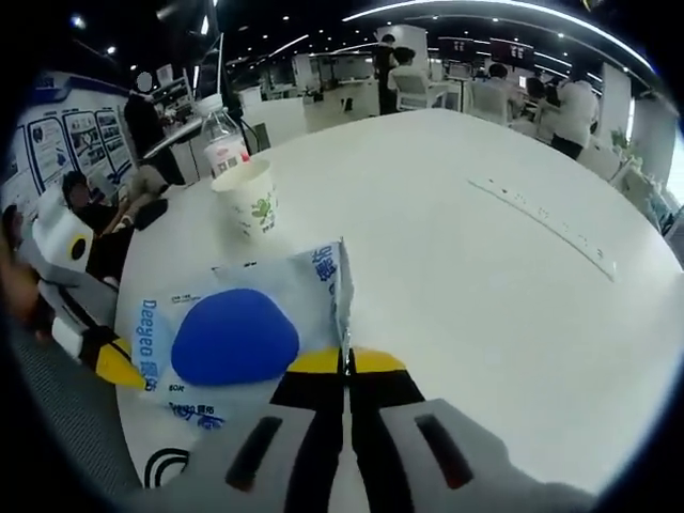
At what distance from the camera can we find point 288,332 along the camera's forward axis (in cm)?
15.4

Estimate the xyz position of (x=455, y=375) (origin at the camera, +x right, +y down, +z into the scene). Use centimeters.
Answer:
(7.9, 8.9, 13.1)

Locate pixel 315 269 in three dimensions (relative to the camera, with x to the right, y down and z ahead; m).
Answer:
(-0.026, 0.015, 0.190)

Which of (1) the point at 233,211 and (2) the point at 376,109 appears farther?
(2) the point at 376,109

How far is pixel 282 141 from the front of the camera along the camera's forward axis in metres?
1.805

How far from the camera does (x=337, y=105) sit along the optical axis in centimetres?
417.3

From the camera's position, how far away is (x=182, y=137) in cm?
42.8

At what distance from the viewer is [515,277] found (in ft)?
0.588

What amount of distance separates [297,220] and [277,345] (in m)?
0.172

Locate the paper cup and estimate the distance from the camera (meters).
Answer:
(248, 199), 0.213 meters

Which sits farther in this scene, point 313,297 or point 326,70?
point 326,70

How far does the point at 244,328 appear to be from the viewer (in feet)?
0.516

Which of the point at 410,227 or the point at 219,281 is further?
the point at 410,227

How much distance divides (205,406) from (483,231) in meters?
0.320

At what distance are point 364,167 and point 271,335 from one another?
0.315m

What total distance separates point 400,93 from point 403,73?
30.1 cm

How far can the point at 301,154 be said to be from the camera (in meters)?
0.458

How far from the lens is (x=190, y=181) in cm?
146.9
